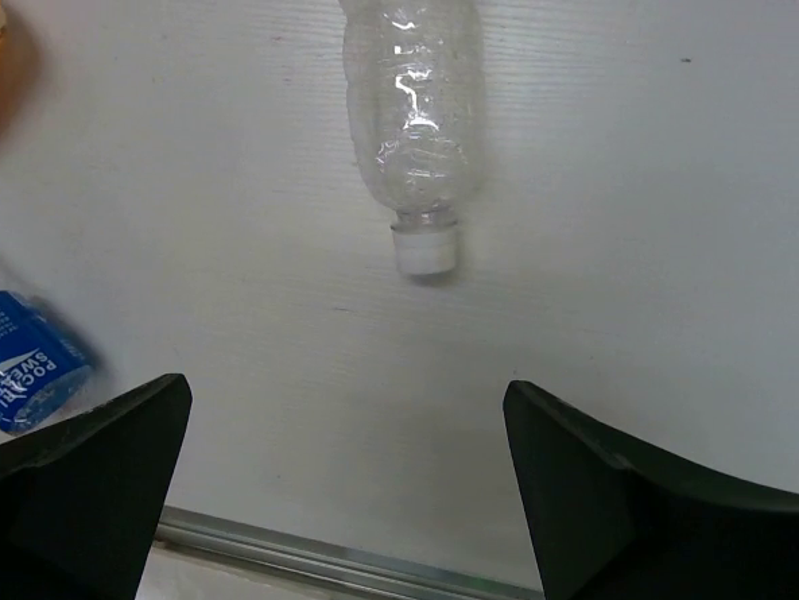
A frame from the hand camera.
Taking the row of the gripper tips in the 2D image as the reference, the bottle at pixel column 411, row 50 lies above it.
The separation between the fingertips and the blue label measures 9.9 inches.
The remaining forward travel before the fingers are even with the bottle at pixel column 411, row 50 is 7.8 inches.
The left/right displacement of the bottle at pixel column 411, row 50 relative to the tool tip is 1.1 inches to the right.
